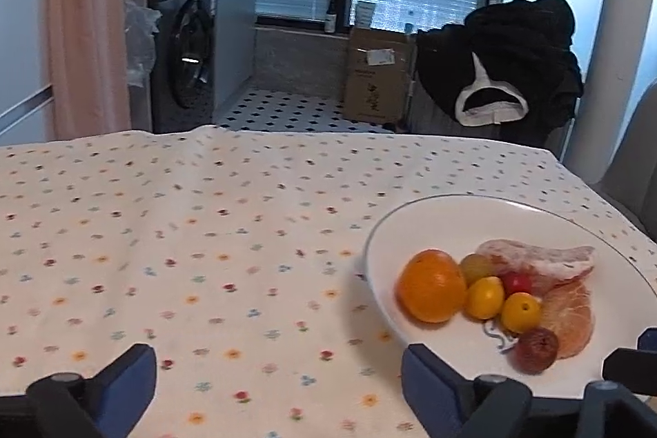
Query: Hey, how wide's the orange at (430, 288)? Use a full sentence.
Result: The true width of the orange at (430, 288) is 0.041 m.
